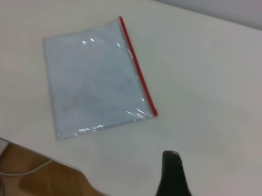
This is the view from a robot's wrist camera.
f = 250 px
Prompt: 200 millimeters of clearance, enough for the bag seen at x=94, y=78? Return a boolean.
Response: false

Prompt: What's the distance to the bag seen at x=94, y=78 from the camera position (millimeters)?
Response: 649

